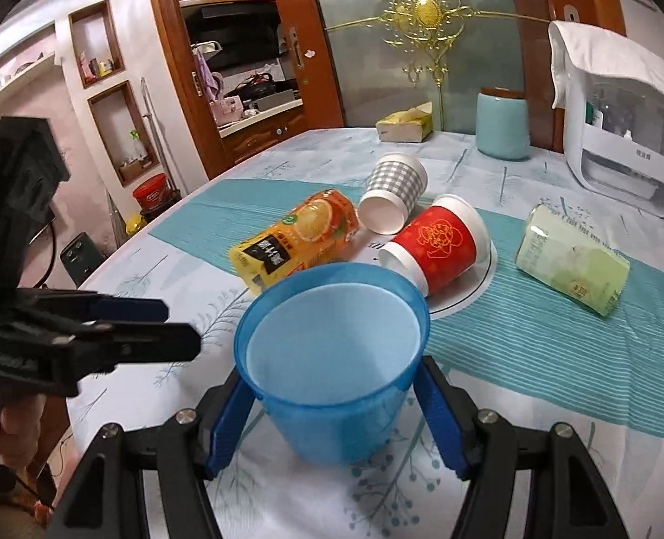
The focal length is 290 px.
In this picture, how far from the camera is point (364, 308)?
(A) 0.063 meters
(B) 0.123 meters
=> (B) 0.123 meters
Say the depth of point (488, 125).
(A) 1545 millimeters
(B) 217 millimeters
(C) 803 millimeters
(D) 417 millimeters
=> (D) 417 millimeters
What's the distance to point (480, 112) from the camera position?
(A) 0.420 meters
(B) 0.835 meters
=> (A) 0.420 meters
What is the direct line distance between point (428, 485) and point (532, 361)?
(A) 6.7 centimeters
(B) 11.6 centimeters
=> (B) 11.6 centimeters
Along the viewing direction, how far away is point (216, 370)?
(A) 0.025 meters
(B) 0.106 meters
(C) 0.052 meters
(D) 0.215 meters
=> (D) 0.215 meters
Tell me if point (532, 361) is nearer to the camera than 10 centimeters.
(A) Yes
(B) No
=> (B) No
